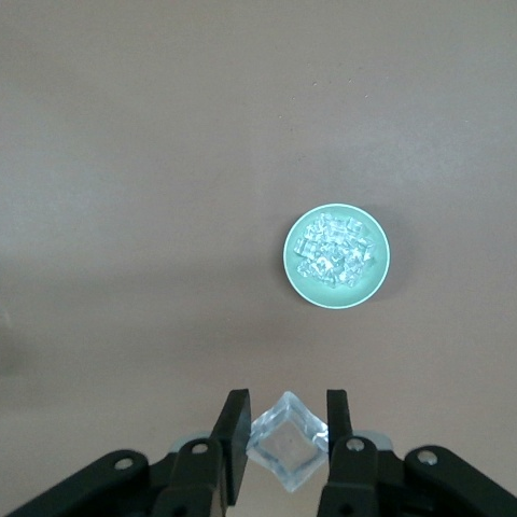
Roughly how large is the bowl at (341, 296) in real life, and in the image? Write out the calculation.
True span ≈ 13.7 cm
Edges: (283, 256), (389, 256)
Span in the image = 389 - 283 = 106 px
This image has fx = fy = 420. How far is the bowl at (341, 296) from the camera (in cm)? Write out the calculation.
Distance = focal length · true span / span in the image = 420 · 13.7 / 106 = 54.3 cm
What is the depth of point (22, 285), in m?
0.608
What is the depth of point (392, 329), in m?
0.593
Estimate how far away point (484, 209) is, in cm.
56.6
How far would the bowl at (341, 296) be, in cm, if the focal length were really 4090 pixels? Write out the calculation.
Distance = focal length · true span / span in the image = 4090 · 13.7 / 106 = 528.6 cm
